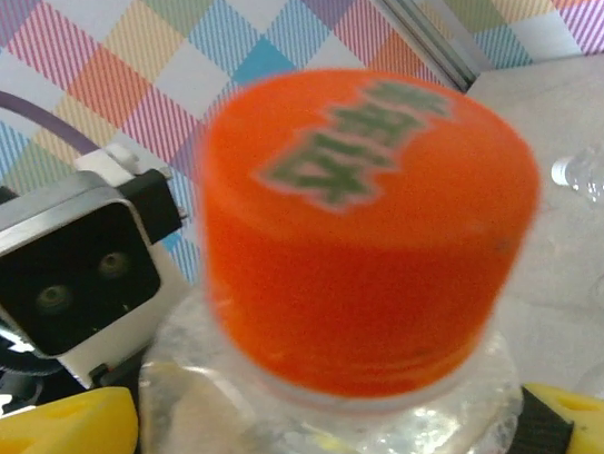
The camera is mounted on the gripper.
[request] Need depth of the spot at <40, 215> from the camera. Round it.
[reply] about 0.12 m
[request] Is the spot at <131, 418> less than 0.05 m out from the lens? True or false?
[reply] false
[request] From this vantage point, how far off is the spot at <15, 17>? Round it.
[reply] about 0.60 m
[request] What's the range from the camera to the spot at <188, 20>? Round it.
[reply] about 0.68 m
[request] Need depth of the spot at <126, 79> from the camera. Round it.
[reply] about 0.67 m
[request] What is the distance between the spot at <188, 20> and the spot at <587, 380>, measured point to point? Round it.
[reply] about 0.69 m
[request] Along the viewing direction, how far away is the spot at <587, 380>? Round it.
[reply] about 0.36 m
[request] What's the depth of the spot at <603, 132> in this frame? Round it.
[reply] about 0.50 m
